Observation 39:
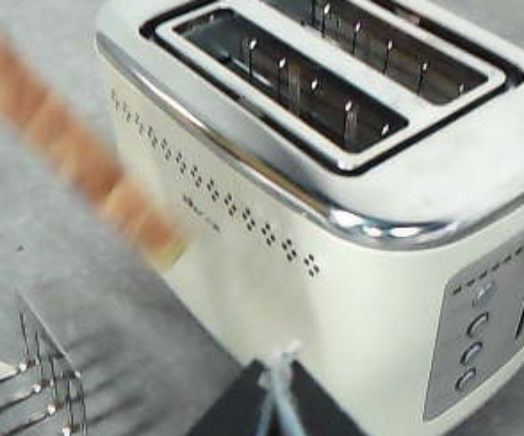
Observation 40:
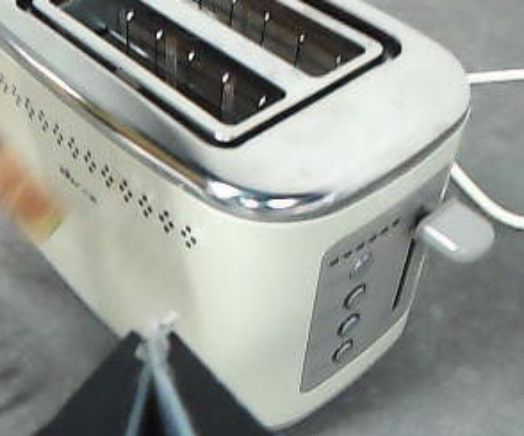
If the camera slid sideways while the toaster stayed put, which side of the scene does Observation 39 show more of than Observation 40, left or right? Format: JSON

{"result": "left"}

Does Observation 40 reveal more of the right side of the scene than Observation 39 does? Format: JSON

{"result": "yes"}

